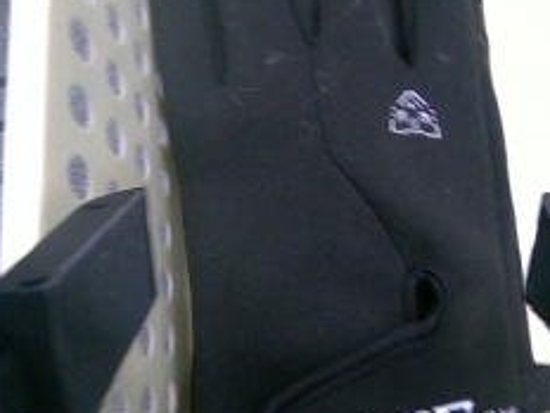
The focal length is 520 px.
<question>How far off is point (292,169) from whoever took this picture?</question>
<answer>13.1 cm</answer>
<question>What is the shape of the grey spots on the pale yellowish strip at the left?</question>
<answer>They appear oval.</answer>
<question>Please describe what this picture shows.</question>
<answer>The picture shows a black glove lying beside a pale yellowish strip with grey oval spots, with dark gripper jaws visible at the left and right edges.</answer>
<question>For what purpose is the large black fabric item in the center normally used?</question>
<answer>It is normally worn on the hand to provide warmth and protection.</answer>
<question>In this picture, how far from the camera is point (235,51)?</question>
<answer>14.2 cm</answer>
